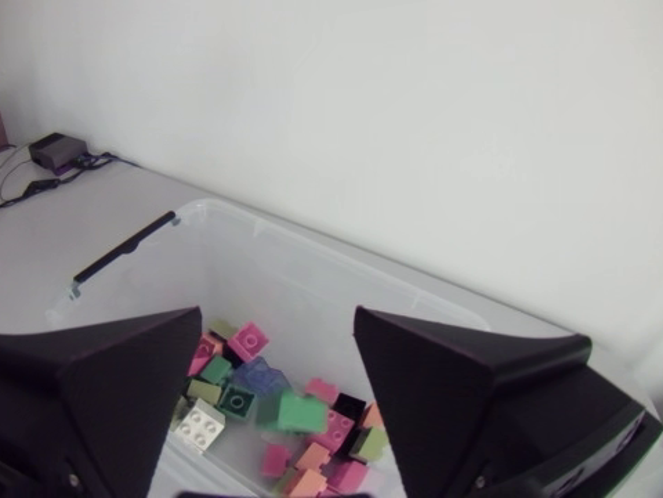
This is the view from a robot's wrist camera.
Q: Between pixel (314, 329) and pixel (14, 198), which is at greater depth? Tell me briefly.
A: Of pixel (314, 329) and pixel (14, 198), the more remote from the camera is pixel (14, 198).
Q: How much is the distance from pixel (532, 323) to pixel (252, 129)? Round it. Tell me briefly.
A: Pixel (252, 129) lies at a distance from pixel (532, 323) of about 0.59 m.
Q: Which one is deeper in the image, pixel (427, 370) or pixel (532, 323)? Tell me briefly.
A: In this photo, of pixel (532, 323) and pixel (427, 370), the more distant one is pixel (532, 323).
